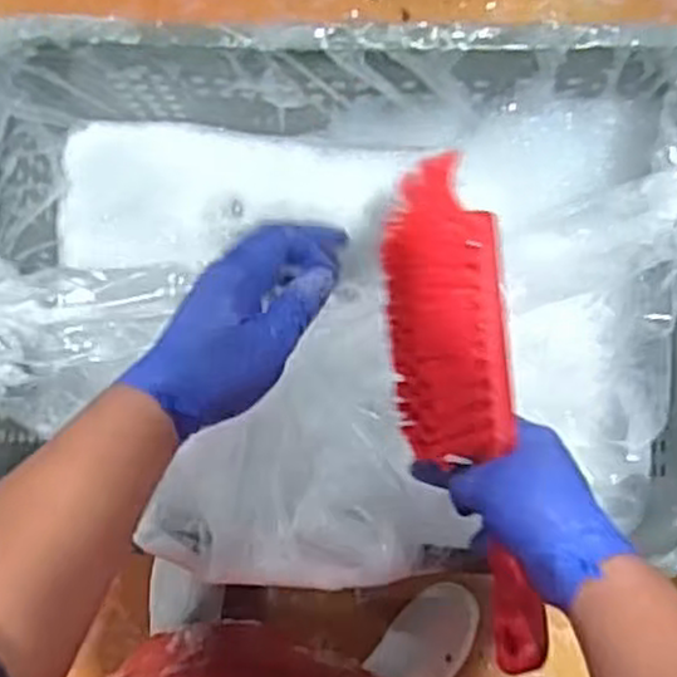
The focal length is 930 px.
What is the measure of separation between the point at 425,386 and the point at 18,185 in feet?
1.224

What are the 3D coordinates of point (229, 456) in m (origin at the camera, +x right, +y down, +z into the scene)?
(-0.074, 0.081, 0.621)

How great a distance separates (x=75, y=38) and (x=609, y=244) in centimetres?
38.8

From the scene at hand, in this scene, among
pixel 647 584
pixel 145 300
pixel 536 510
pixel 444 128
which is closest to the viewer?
pixel 647 584

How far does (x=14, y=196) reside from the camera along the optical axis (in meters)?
0.690

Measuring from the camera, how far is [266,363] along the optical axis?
1.606ft

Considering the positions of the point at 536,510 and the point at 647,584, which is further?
the point at 536,510

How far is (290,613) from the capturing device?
1.331 m

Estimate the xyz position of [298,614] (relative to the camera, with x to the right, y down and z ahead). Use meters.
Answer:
(-0.059, 0.407, 1.332)

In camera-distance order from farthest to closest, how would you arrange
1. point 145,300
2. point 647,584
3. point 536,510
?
1. point 145,300
2. point 536,510
3. point 647,584

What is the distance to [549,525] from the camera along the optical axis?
48.7 cm

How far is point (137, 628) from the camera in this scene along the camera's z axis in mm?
1312

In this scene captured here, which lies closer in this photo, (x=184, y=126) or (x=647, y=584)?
(x=647, y=584)

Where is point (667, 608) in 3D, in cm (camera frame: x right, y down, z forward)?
(15.4, 12.7, 43.3)

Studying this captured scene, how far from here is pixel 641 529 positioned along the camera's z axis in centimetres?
66.0

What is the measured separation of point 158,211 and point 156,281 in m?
0.149

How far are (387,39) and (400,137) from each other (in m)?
0.112

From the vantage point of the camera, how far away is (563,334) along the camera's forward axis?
0.666 m

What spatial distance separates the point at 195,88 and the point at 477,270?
0.296 meters

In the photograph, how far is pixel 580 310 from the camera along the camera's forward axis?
657 mm

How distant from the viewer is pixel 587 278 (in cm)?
65.2

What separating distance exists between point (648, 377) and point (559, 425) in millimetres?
71
